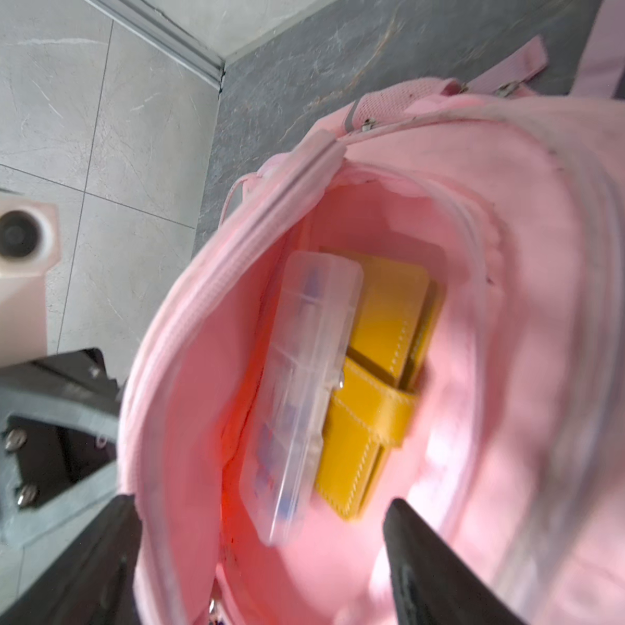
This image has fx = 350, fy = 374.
the yellow wallet located at (x=382, y=367) lateral offset from jaws	Right 2 inches.
